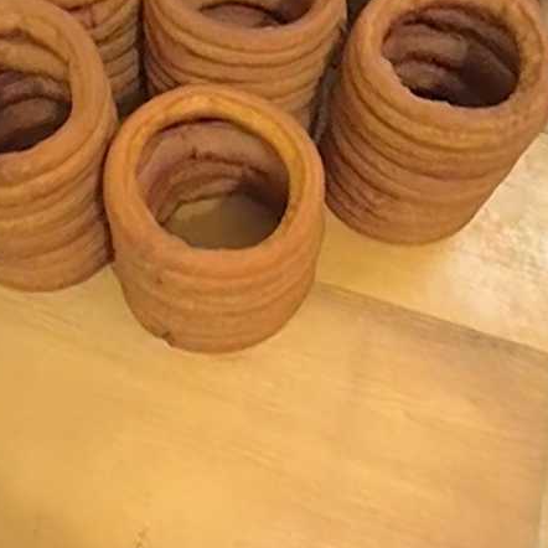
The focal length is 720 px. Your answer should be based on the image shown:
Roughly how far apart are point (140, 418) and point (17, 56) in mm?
401

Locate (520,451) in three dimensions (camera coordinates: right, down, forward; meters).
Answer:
(0.250, 0.180, 0.778)

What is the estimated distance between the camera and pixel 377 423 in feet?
2.556

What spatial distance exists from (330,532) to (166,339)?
255 mm

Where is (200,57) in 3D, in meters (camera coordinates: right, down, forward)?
(-0.071, -0.209, 0.680)

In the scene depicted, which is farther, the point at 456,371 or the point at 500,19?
the point at 456,371

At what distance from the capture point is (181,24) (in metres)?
0.662

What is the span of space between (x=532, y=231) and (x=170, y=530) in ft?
1.758

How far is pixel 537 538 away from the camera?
2.503 feet

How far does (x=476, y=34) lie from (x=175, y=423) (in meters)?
0.516

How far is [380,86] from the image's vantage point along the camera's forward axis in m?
0.659

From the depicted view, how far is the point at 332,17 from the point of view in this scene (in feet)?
2.293

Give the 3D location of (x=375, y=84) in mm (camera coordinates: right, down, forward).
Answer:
(92, -174, 660)

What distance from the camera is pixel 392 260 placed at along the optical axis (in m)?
0.865

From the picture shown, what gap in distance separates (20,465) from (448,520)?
0.439m

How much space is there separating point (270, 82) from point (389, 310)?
29.6cm

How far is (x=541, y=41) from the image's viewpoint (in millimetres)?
690

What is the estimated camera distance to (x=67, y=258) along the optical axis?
0.750 meters

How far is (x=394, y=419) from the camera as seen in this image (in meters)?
0.781
